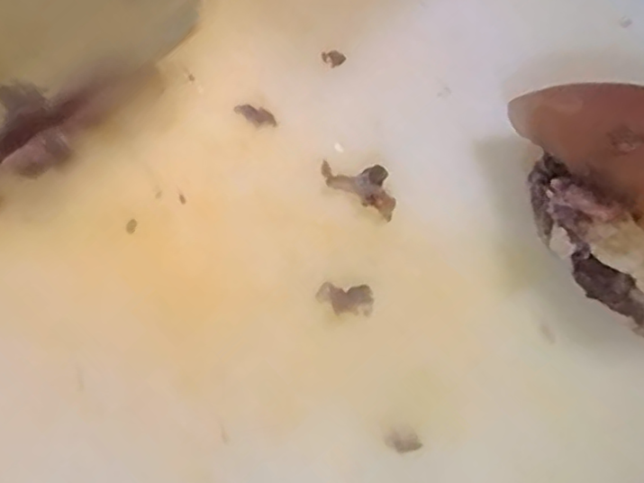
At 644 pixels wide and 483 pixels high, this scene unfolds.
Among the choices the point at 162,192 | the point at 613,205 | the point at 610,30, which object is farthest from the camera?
the point at 610,30

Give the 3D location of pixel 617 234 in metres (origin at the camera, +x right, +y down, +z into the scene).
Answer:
(0.085, -0.003, 0.204)

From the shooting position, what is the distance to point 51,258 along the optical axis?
0.213 m

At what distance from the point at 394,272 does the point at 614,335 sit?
0.074 metres

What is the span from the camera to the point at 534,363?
0.748ft

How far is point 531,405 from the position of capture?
224 mm

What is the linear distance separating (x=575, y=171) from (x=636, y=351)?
0.219ft

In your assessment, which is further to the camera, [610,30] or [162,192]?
[610,30]

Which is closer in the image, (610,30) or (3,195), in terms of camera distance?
(3,195)

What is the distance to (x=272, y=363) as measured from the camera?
0.216 meters

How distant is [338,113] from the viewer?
24.7 centimetres

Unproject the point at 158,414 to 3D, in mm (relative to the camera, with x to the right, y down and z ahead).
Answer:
(-55, 57, 206)

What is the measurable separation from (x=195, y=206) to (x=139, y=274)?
3.2cm

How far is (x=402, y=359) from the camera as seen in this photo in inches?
8.77

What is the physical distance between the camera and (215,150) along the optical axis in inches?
9.22

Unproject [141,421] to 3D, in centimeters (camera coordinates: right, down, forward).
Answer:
(-6.0, 5.9, 20.5)

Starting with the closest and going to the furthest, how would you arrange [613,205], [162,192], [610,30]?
[613,205]
[162,192]
[610,30]

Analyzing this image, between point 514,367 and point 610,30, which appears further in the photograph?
point 610,30

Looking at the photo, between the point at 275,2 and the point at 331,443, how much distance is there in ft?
0.572

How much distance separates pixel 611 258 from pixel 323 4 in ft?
0.477

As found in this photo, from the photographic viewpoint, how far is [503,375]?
225mm

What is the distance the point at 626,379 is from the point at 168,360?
151 mm

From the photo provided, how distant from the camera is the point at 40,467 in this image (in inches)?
7.71
